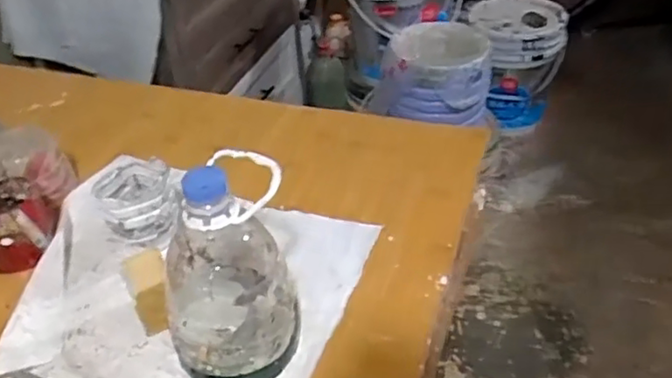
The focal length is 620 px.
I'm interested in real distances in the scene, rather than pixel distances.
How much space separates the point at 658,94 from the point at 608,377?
1019 mm

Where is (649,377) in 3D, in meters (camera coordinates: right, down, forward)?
(0.685, 0.413, 1.417)

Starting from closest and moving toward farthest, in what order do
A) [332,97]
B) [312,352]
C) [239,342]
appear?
[239,342]
[312,352]
[332,97]

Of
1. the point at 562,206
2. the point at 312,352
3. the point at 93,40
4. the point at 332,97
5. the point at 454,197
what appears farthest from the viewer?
the point at 332,97

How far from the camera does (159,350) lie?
0.508 metres

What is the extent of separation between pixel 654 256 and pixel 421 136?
1.401 m

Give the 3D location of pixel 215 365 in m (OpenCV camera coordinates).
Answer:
(-0.089, 0.131, 0.460)

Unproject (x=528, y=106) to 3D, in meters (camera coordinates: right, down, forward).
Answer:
(0.604, -0.260, 1.996)

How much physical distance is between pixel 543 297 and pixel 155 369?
50.67 inches

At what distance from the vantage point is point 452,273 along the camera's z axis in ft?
1.889

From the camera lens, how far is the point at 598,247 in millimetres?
1838

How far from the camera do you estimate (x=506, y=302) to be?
1.598m

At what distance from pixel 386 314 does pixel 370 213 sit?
12.0 centimetres

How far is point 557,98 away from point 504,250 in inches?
22.52

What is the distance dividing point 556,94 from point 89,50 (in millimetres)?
1402

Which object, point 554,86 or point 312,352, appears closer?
point 312,352

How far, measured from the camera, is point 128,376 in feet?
1.618

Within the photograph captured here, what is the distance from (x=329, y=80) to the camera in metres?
2.137

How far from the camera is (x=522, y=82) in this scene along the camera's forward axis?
1959 mm

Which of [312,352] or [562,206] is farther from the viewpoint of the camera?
[562,206]

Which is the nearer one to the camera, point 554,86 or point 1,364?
point 1,364

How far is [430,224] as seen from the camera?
24.21 inches

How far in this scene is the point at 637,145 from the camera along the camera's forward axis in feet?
6.349
